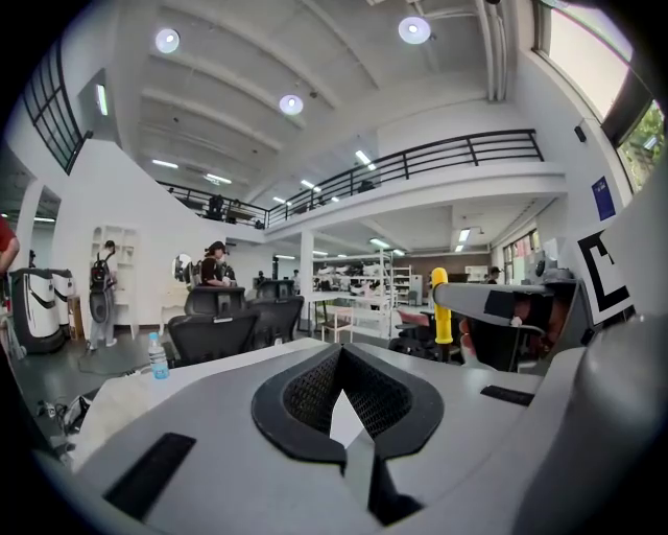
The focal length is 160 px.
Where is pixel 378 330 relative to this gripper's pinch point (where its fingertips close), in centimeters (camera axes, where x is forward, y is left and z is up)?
(316.0, -87.9, -134.5)

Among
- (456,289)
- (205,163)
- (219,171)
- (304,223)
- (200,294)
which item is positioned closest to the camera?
(456,289)

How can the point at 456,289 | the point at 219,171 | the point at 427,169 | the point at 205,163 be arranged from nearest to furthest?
1. the point at 456,289
2. the point at 427,169
3. the point at 205,163
4. the point at 219,171

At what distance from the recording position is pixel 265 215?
5497 mm

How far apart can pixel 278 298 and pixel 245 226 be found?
15.565 ft

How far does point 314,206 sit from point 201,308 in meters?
4.249

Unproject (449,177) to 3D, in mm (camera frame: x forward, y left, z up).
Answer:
(2003, -1769, 1431)

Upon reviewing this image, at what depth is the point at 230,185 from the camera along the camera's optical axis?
6064mm

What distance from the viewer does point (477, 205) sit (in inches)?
100.31

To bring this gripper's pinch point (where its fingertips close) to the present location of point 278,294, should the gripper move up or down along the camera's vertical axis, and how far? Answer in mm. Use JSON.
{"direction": "down", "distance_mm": 156}

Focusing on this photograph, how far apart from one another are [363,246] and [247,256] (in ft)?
14.402

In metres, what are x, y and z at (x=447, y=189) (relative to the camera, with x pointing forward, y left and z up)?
(2.080, -1.745, 1.238)

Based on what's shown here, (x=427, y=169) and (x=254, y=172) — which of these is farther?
(x=254, y=172)

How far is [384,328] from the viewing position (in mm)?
3076

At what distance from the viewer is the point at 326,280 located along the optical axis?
4.015m

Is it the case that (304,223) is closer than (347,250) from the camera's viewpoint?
Yes

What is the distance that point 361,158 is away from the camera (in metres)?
4.901

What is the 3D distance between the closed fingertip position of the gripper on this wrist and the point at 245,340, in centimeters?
108.3

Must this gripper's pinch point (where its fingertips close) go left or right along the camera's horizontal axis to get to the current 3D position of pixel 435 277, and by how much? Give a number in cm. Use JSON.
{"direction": "right", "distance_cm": 9.9}

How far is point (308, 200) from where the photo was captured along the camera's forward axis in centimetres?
462.7

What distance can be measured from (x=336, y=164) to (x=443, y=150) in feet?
13.219

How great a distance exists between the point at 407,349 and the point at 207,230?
4180 mm

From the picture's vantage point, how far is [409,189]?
2382 millimetres

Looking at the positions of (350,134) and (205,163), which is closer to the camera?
(350,134)

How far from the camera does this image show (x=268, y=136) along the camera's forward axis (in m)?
4.283

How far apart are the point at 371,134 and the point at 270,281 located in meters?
5.197

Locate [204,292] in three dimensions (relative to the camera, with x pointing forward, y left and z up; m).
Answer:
(0.617, 0.638, -0.119)
